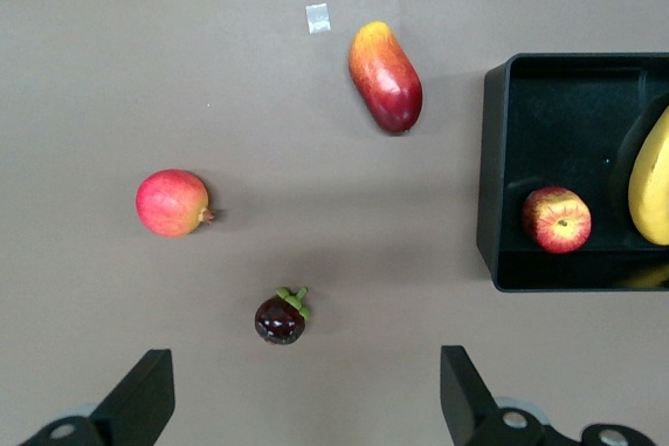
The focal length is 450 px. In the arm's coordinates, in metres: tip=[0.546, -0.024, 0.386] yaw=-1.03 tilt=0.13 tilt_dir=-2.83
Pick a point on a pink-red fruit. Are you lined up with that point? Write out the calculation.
Pink-red fruit: at (172, 199)
Where the gripper would land: (338, 169)
Gap right in the picture ≈ -0.178 m
Gap up in the picture ≈ -0.018 m
Picture right, in the arm's axes = (cos(yaw), sin(yaw)) = (cos(-1.03), sin(-1.03)) = (0.515, -0.857)
Picture up, in the arm's axes = (-sin(yaw), cos(yaw)) = (0.857, 0.515)
Move = gap right · picture right + gap up · picture up = -0.178 · (0.515, -0.857) + (-0.018) · (0.857, 0.515) = (-0.107, 0.143) m
Target = tip + move = (0.546, -0.024) + (-0.107, 0.143) = (0.439, 0.119) m
Length of the move = √((-0.107)² + 0.143²) = 0.179 m
Lined up (within 0.02 m)? 0.179 ≥ 0.02, so no
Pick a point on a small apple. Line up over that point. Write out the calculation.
Small apple: at (557, 217)
Where the gripper would land: (338, 169)
Gap right in the picture ≈ 0.238 m
Gap up in the picture ≈ -0.043 m
Picture right, in the arm's axes = (cos(yaw), sin(yaw)) = (cos(-1.03), sin(-1.03)) = (0.515, -0.857)
Picture up, in the arm's axes = (-sin(yaw), cos(yaw)) = (0.857, 0.515)
Move = gap right · picture right + gap up · picture up = 0.238 · (0.515, -0.857) + (-0.043) · (0.857, 0.515) = (0.086, -0.226) m
Target = tip + move = (0.546, -0.024) + (0.086, -0.226) = (0.632, -0.250) m
Length of the move = √(0.086² + (-0.226)²) = 0.242 m
Lined up before the move (within 0.02 m)? 0.242 ≥ 0.02, so no
